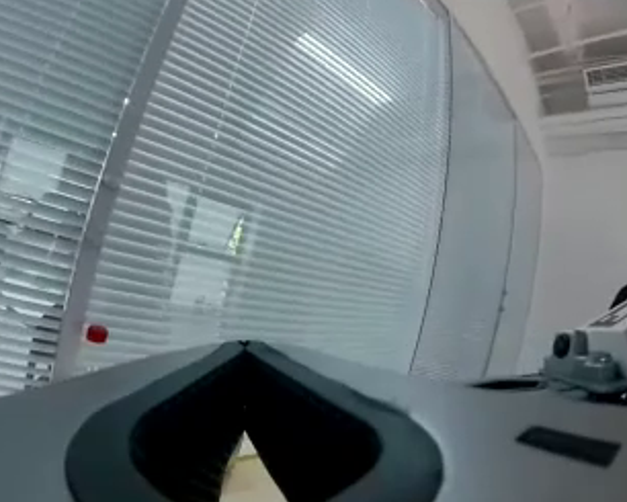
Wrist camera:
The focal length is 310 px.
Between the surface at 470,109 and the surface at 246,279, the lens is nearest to the surface at 246,279.
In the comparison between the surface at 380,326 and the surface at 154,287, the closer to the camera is the surface at 154,287.
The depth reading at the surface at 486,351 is 67.9 inches.
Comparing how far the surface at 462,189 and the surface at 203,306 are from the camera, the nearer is the surface at 203,306.
